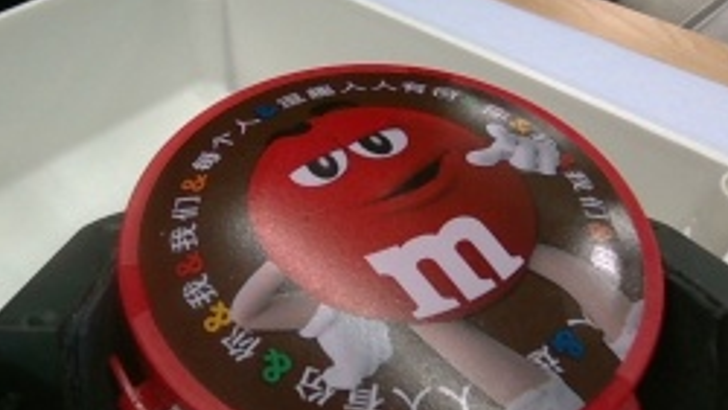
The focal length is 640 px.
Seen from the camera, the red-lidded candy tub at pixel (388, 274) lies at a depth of 0.077 meters.
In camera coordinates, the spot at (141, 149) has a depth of 0.332 meters.
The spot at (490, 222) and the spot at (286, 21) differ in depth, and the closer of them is the spot at (490, 222).
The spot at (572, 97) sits 0.228 meters from the camera.
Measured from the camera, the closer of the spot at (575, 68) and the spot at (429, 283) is the spot at (429, 283).
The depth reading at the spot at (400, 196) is 0.086 meters.
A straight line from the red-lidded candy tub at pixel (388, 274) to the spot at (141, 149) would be 0.284 meters long.
